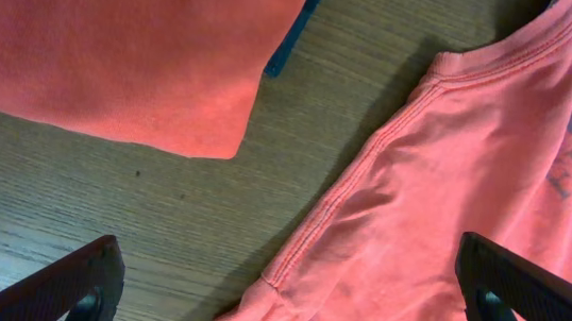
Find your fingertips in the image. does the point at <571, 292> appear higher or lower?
Lower.
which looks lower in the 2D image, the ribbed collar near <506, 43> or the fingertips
The fingertips.
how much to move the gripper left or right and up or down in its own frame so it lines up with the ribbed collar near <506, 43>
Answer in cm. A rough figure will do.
Right: 14 cm; up: 3 cm.
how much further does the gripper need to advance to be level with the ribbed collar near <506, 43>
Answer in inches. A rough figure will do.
6 in.
